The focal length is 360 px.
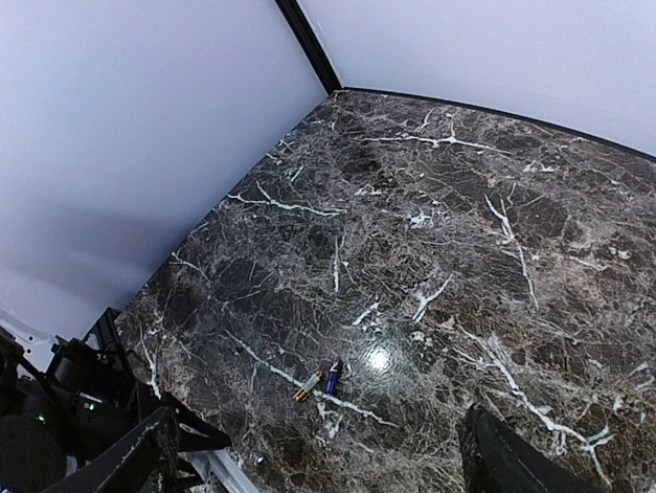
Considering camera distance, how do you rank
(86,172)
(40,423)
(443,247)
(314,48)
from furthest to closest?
(314,48) → (86,172) → (443,247) → (40,423)

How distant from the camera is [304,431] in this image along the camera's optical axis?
35.4 centimetres

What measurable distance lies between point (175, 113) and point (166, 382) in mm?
486

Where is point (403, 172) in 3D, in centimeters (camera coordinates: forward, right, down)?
(52.5, 11.4, -11.2)

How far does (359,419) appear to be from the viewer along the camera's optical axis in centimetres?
34.1

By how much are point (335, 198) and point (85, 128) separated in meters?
0.463

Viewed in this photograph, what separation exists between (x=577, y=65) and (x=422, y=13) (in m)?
0.261

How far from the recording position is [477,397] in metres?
0.305

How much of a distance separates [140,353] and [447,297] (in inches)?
19.45

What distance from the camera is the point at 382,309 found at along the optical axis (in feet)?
1.337

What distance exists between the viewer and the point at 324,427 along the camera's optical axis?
0.349m

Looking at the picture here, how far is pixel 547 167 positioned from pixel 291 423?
0.456 m

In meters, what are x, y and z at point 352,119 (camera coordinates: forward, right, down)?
(0.667, 0.048, -0.246)

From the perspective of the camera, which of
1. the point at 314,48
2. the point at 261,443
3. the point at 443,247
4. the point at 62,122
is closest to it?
the point at 261,443

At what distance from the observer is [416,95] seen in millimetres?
656

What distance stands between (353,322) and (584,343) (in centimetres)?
25.9

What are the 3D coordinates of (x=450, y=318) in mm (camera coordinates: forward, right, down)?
(364, 131, 77)

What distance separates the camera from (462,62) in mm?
513

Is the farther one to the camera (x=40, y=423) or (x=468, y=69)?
(x=468, y=69)

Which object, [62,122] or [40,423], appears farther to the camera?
[62,122]

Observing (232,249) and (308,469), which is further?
(232,249)

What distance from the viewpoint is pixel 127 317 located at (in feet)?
2.007

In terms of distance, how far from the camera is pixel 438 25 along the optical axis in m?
0.488
